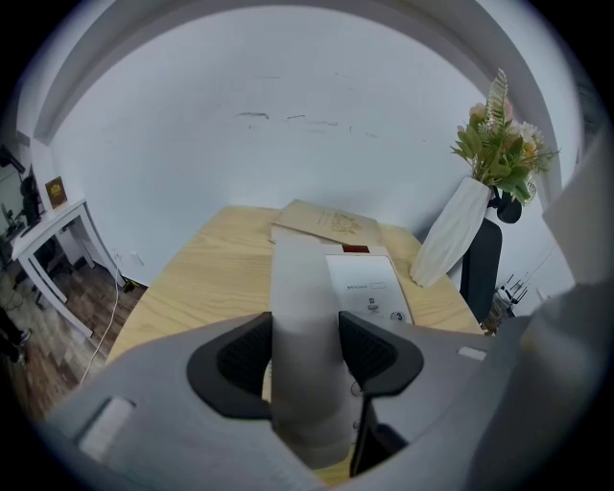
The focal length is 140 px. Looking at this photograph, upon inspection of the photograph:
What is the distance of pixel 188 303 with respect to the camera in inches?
6.35

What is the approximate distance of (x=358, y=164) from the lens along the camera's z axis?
13.88 inches

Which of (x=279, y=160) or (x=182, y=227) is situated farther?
(x=182, y=227)

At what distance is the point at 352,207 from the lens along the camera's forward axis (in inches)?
16.71

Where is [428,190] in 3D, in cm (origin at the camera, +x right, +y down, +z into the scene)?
(40.0, -17.8, 38.0)

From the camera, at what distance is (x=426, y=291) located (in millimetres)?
242

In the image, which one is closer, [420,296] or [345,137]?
[420,296]

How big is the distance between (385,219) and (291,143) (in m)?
0.37

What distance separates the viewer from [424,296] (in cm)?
23.0

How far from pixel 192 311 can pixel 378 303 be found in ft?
0.78

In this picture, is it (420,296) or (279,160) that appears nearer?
(420,296)

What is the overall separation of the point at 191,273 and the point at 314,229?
0.23 meters

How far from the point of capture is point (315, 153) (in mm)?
340

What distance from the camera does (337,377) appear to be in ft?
0.25

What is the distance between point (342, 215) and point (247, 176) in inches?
11.05

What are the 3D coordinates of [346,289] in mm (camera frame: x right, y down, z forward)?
(44, 50, 154)

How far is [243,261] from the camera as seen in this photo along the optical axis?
0.804ft
